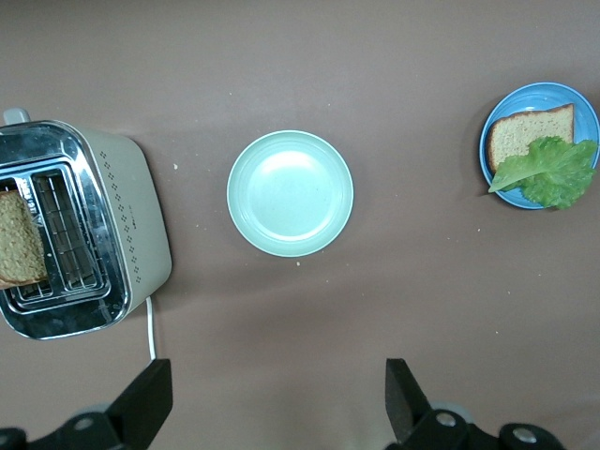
(1) How far to the side of the end effector does the toaster located at (82, 180) lie, in cm? Round it.
Solution: Left: 24 centimeters.
(2) How far away along the pointing direction is the blue plate located at (291, 192) from the gripper fingertips, in cm? Round it.
Solution: Around 43 centimeters.
(3) What's the approach-axis offset to the toaster located at (82, 180) from the fingertips, in cm? Round it.
Solution: Around 25 centimeters.
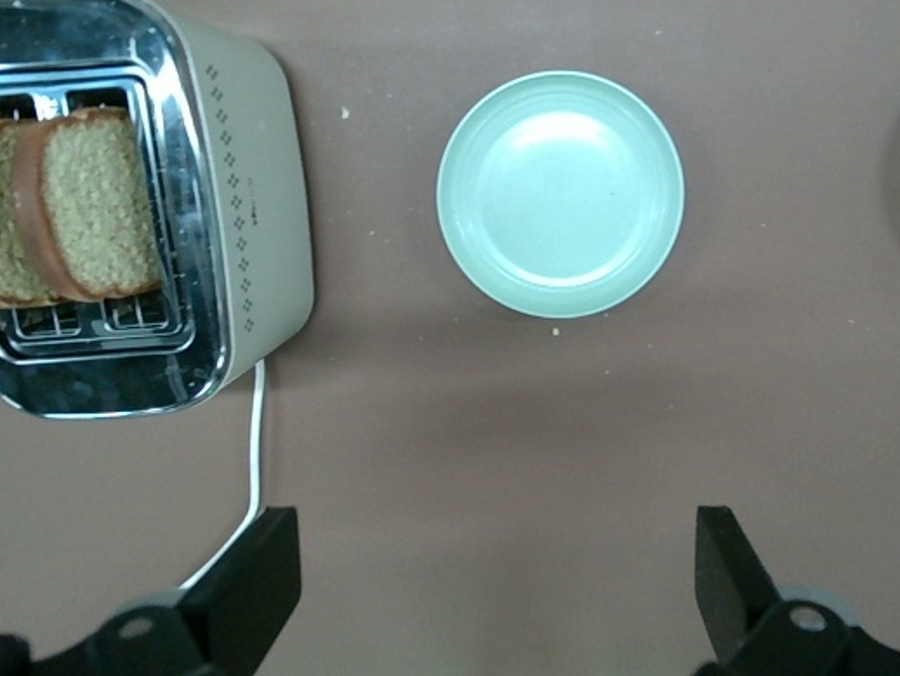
(4) How far to the side of the end effector does the bread located at (9, 284) lie, in cm? Round it.
Solution: Left: 29 centimeters.
(5) How far away along the pointing direction is the bread located at (9, 284) from the gripper fingertips, in cm? Round it.
Solution: Around 21 centimeters.
(6) What's the approach-axis offset to the toaster located at (202, 92) from the fingertips, in cm? Round it.
Solution: Around 24 centimeters.
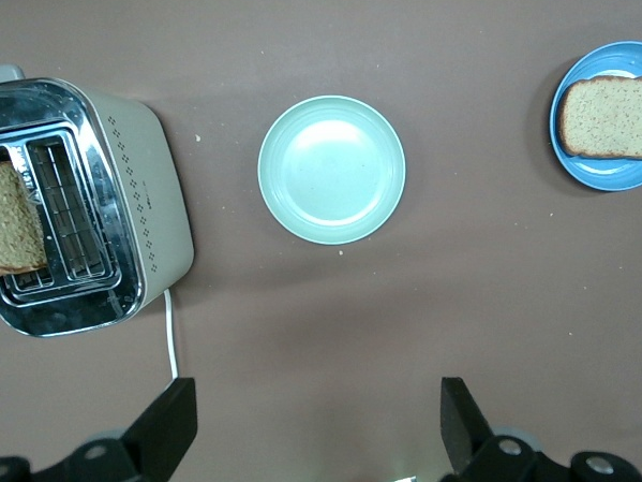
(7) How far to the side of the end effector does the toaster located at (89, 154) lie, in cm? Round it.
Solution: Left: 23 centimeters.
(8) How far away along the pointing direction is the toaster located at (89, 154) from the gripper fingertips, in cm? Round it.
Solution: Around 24 centimeters.
